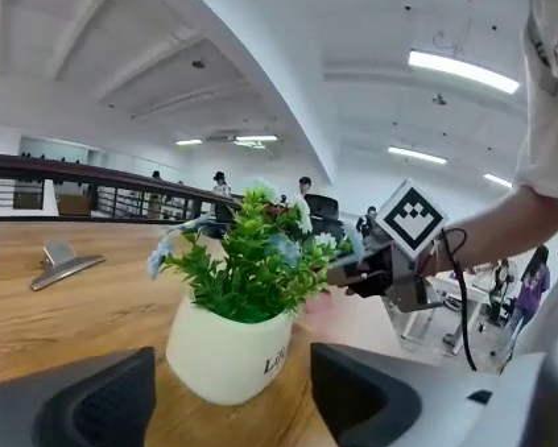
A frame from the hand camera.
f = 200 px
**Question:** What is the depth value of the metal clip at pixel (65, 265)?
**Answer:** I'd estimate 20.7cm.

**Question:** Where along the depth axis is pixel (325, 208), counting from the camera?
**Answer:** About 159.3cm.

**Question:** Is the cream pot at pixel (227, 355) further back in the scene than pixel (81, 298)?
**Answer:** No.

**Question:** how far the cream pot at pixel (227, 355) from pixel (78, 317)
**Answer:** They're about 18.8cm apart.

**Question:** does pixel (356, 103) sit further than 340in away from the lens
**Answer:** No.

